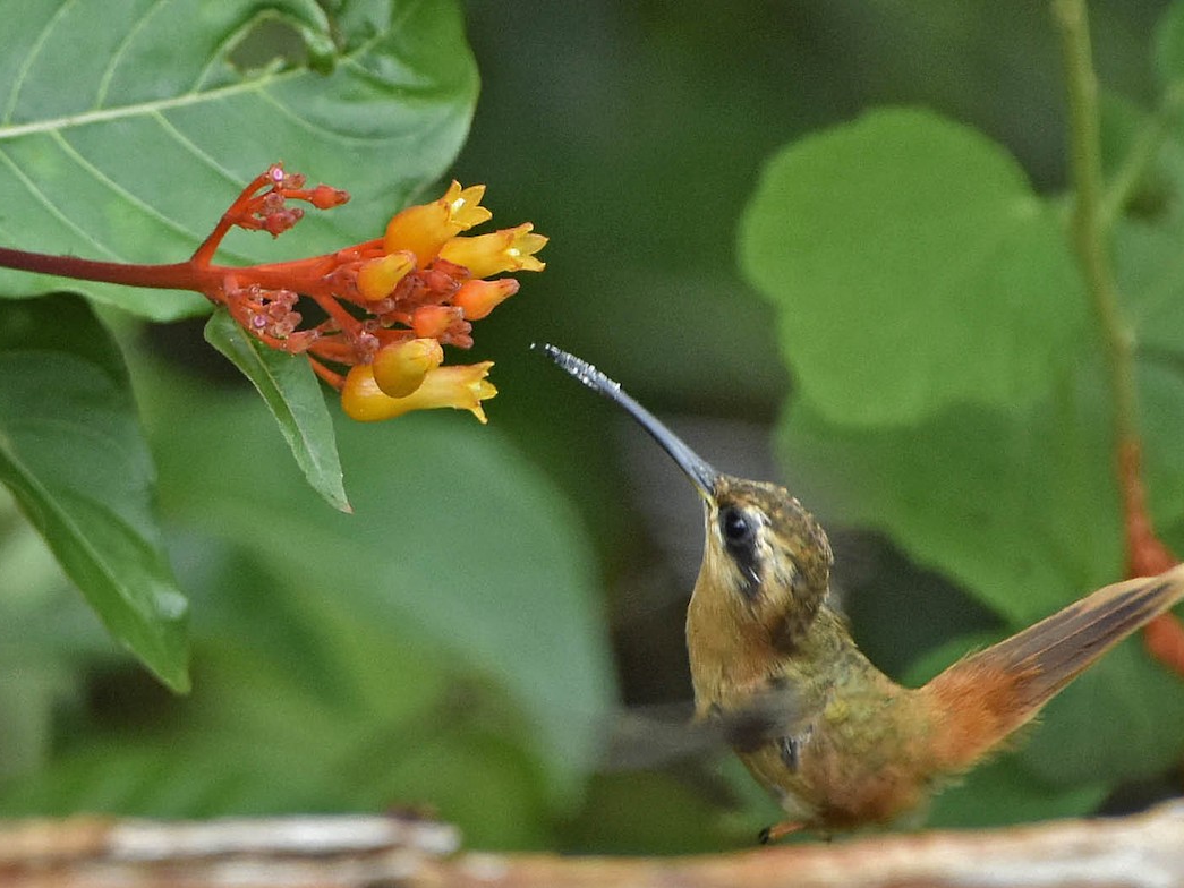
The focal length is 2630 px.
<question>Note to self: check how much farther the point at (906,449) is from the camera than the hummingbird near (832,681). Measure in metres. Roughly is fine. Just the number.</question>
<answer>0.08</answer>
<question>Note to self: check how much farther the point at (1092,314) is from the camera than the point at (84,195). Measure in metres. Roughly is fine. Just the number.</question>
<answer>0.07</answer>
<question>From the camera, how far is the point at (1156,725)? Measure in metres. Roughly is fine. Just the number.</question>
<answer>0.35</answer>
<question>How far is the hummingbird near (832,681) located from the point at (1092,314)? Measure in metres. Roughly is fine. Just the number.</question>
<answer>0.08</answer>
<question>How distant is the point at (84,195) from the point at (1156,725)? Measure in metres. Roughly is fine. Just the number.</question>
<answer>0.16</answer>
